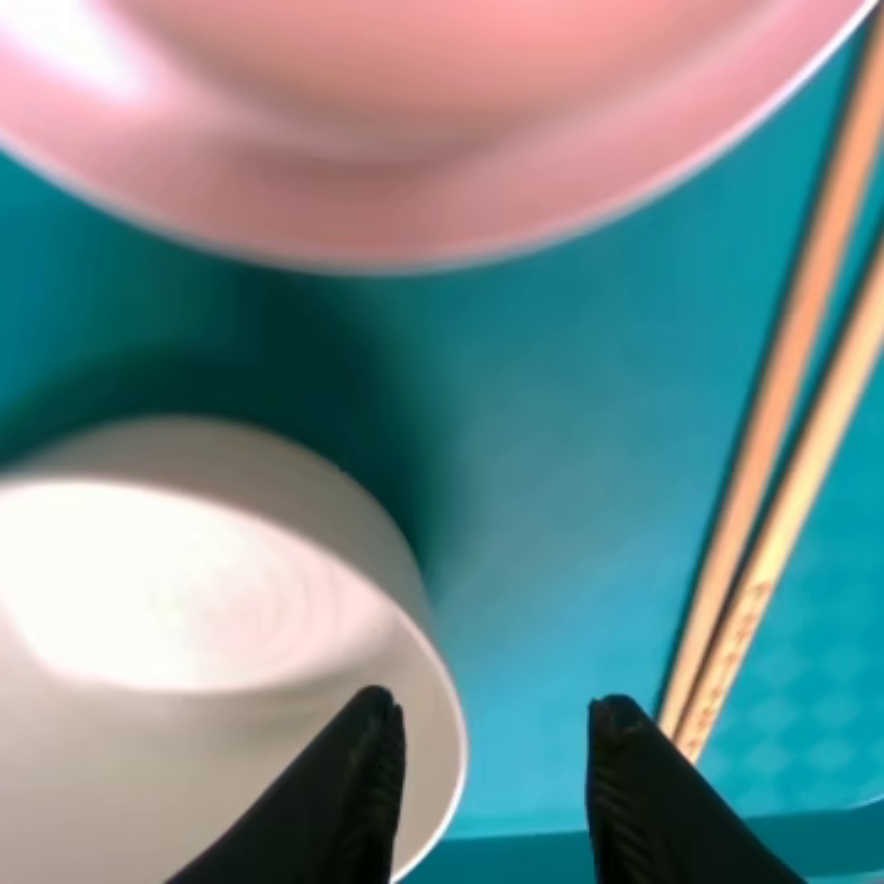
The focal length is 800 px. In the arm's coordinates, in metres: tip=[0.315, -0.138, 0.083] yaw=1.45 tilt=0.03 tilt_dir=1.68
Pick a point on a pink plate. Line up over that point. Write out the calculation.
Pink plate: at (133, 136)
Spot straight below the gripper: (484, 431)
Gap right in the picture ≈ -0.058 m
Gap up in the picture ≈ 0.059 m
Picture right, in the arm's axes = (cos(yaw), sin(yaw)) = (cos(1.45), sin(1.45)) = (0.121, 0.993)
Picture up, in the arm's axes = (-sin(yaw), cos(yaw)) = (-0.993, 0.121)
Move = gap right × picture right + gap up × picture up = -0.058 × (0.121, 0.993) + 0.059 × (-0.993, 0.121) = (-0.066, -0.050) m
New position = tip + move = (0.315, -0.138) + (-0.066, -0.050) = (0.249, -0.188) m
Distance to move = √((-0.066)² + (-0.050)²) = 0.083 m
Lined up already (within 0.02 m)? 0.083 ≥ 0.02, so no
